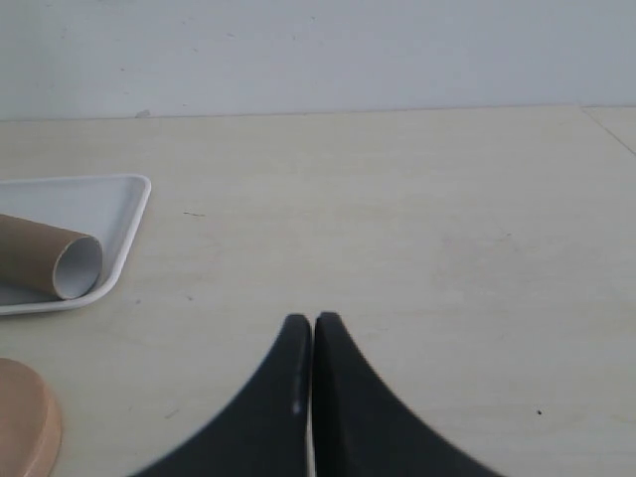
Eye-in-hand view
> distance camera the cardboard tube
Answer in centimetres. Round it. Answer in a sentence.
Along the camera's viewing axis, the cardboard tube is 36 cm out.
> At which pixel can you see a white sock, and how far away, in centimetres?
There isn't a white sock in this view.
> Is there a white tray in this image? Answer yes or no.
Yes.
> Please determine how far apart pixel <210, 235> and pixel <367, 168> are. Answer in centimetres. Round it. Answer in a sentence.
Measured point to point, pixel <210, 235> and pixel <367, 168> are 19 cm apart.
